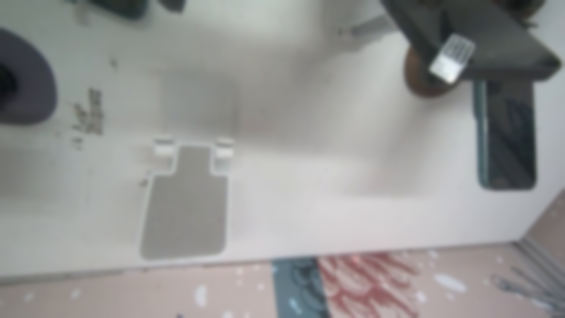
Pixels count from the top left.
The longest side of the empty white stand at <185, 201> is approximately 0.10 m.
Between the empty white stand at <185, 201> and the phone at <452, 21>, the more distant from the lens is the empty white stand.
